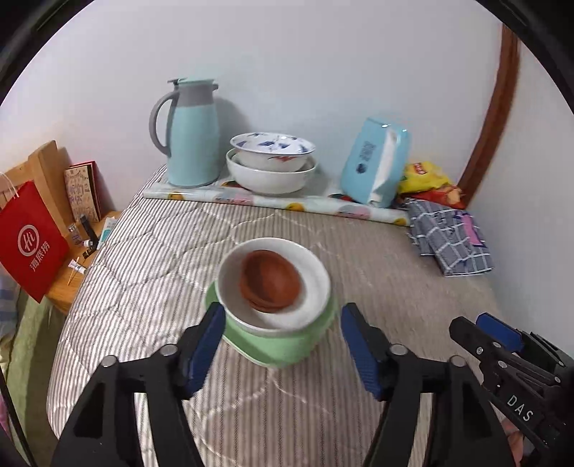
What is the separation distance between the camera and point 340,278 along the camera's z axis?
0.341 m

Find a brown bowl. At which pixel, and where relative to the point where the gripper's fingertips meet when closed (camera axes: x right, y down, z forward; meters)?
(271, 278), offset (-0.014, -0.002, 0.124)

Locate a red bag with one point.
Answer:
(28,244)

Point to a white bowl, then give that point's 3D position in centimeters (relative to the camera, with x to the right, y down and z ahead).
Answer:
(316,287), at (3.8, 4.4, 25.1)

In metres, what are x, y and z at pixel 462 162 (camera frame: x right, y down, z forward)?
(0.627, -0.304, 0.534)

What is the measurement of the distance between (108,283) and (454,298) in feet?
2.069

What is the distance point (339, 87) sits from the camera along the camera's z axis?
0.417m

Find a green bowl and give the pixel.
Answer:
(276, 341)

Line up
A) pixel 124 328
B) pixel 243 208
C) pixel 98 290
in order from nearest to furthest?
pixel 124 328 < pixel 98 290 < pixel 243 208

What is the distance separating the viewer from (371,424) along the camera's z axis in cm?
19.0

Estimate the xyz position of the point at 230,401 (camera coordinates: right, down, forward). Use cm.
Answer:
(-5.9, 16.8, 19.9)

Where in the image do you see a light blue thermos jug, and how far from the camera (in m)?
[190, 133], 0.367 m

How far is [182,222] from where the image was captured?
0.375 meters

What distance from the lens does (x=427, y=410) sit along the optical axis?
197 millimetres

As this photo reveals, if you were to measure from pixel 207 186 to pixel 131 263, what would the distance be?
0.784ft

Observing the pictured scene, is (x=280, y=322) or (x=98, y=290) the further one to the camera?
(x=98, y=290)

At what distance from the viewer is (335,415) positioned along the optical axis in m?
0.200

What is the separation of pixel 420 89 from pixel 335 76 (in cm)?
24.9

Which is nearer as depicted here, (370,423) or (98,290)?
(370,423)

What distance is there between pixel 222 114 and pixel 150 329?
494mm

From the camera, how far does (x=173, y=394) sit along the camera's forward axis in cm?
5.4

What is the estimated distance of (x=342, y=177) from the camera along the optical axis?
0.502m
